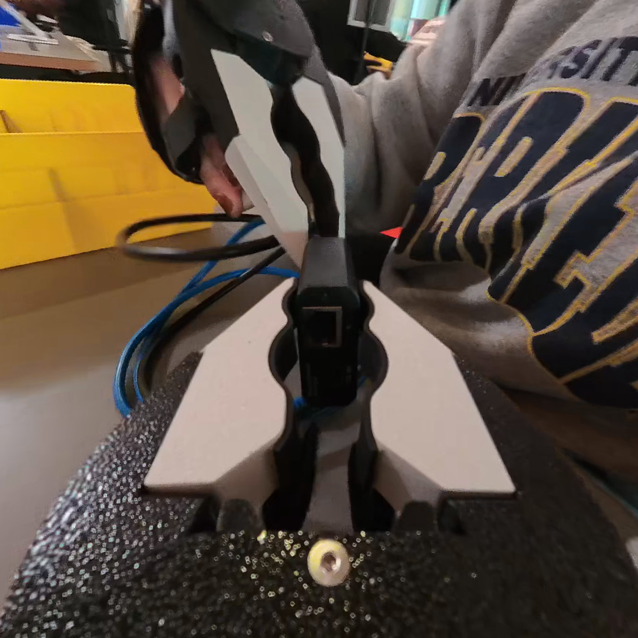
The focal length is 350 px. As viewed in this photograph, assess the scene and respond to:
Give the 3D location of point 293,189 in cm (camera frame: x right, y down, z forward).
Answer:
(-1.1, -5.9, 16.0)

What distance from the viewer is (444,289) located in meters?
0.32

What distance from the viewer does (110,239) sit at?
1.086 ft

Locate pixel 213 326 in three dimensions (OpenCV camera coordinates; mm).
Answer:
(-80, 6, 268)

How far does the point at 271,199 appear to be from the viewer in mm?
157

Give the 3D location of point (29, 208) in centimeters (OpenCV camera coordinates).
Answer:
(-22.3, -8.5, 27.4)

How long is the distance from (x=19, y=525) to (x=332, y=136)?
0.765ft

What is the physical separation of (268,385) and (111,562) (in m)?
0.04

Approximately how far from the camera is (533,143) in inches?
9.05

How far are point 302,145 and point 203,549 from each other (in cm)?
18.3

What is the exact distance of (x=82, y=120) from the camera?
0.42 metres

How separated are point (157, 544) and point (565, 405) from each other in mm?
267

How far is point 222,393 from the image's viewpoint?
0.270 feet

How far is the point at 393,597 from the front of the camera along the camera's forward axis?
1.81 inches

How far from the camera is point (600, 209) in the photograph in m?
0.18

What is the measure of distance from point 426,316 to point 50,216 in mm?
328

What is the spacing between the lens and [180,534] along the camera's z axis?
0.185ft

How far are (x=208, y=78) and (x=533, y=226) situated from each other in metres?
0.20
